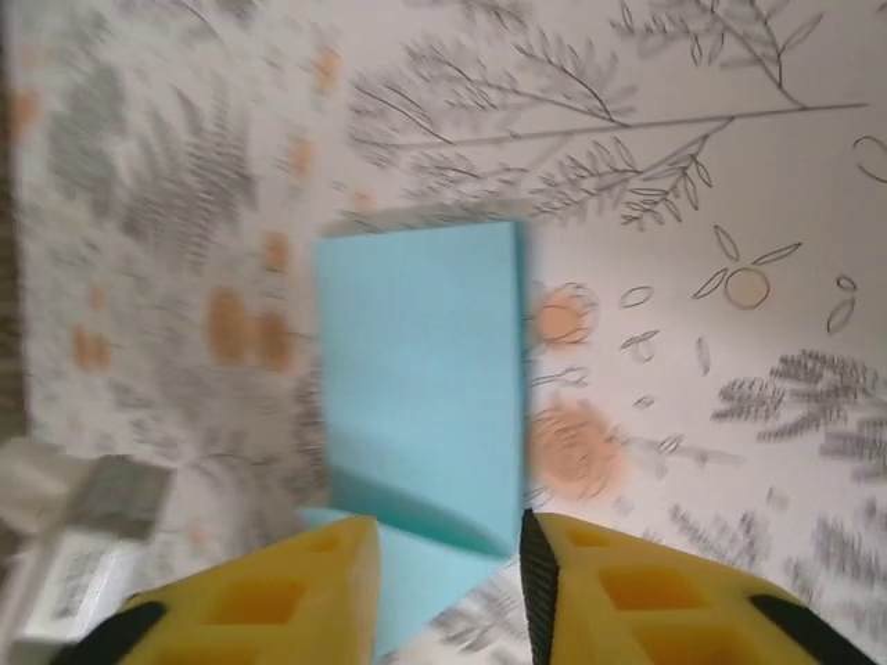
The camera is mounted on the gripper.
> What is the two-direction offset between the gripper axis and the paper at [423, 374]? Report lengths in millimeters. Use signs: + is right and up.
-9, -22
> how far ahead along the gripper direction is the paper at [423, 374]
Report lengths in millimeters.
95
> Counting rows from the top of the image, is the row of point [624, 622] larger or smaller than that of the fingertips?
larger
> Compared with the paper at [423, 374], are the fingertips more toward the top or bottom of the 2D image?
bottom
